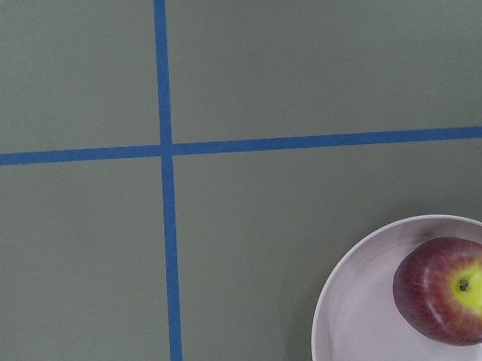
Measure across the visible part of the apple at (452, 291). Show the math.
True size ≈ 7.4 cm
Edge pixels: (435, 339), (472, 241)
Size in pixels = √((472 - 435)² + (339 - 241)²) = 105 px
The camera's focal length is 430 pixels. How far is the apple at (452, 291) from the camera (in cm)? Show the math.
Distance from the camera = focal length × true size / size in pixels = 430 × 7.4 / 105 = 30.3 cm
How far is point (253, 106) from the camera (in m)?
0.372
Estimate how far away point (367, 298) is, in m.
0.355
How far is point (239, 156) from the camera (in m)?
0.371
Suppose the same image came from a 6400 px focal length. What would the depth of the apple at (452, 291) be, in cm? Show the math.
Distance from the camera = focal length × true size / size in pixels = 6400 × 7.4 / 105 = 451.0 cm
